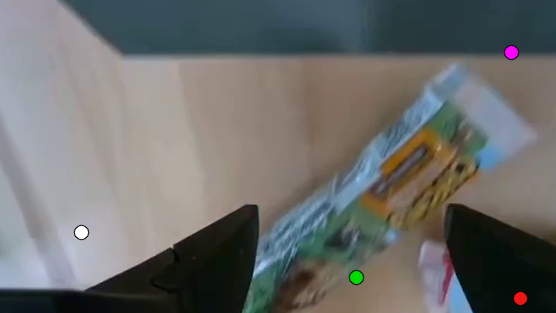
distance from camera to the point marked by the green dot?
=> The distance from the camera to the point marked by the green dot is 129mm.
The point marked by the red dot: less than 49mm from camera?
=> no
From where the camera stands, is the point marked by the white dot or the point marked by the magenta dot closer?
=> Of the point marked by the white dot and the point marked by the magenta dot, the shallower in depth is the point marked by the magenta dot.
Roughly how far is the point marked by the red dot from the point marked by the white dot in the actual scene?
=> The Euclidean distance from the point marked by the red dot to the point marked by the white dot measures 159mm.
